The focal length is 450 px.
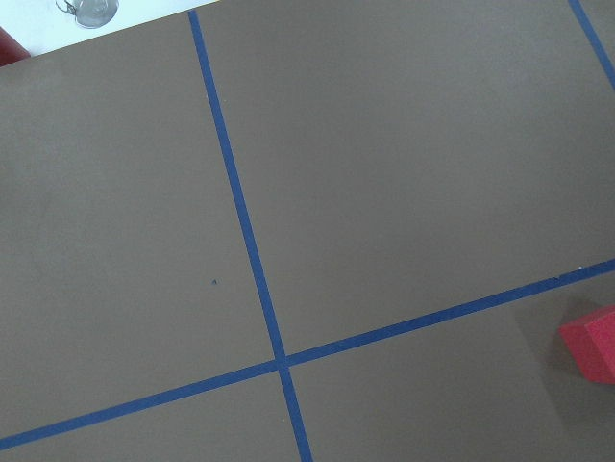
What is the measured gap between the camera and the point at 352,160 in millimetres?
453

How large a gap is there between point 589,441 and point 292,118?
40.5 centimetres

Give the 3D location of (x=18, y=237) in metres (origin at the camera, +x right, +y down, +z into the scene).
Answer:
(-0.298, 0.004, 0.459)

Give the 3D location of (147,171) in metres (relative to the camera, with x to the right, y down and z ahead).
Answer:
(-0.167, -0.064, 0.465)

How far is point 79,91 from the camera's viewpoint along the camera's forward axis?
0.49 metres

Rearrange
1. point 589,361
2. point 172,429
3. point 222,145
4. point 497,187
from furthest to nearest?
point 222,145 → point 497,187 → point 172,429 → point 589,361

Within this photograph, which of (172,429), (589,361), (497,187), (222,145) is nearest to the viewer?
(589,361)

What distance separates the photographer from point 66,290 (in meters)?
0.44

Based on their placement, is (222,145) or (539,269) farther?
(222,145)

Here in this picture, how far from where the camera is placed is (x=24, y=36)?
2.014ft

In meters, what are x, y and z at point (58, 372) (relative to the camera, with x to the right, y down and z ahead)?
(-0.239, 0.133, 0.426)

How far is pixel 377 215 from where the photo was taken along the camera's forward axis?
0.44 metres

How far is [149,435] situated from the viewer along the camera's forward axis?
0.41m

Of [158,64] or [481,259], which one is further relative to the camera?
[158,64]

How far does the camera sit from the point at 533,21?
1.548 ft

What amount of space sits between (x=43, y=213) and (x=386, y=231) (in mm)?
353

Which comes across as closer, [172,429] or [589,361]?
[589,361]

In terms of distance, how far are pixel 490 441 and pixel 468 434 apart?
0.02 metres

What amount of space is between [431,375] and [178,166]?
1.058 feet

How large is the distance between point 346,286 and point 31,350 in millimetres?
312

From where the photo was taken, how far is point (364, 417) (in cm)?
40.0

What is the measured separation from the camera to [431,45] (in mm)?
474

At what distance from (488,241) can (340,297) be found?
15.1cm
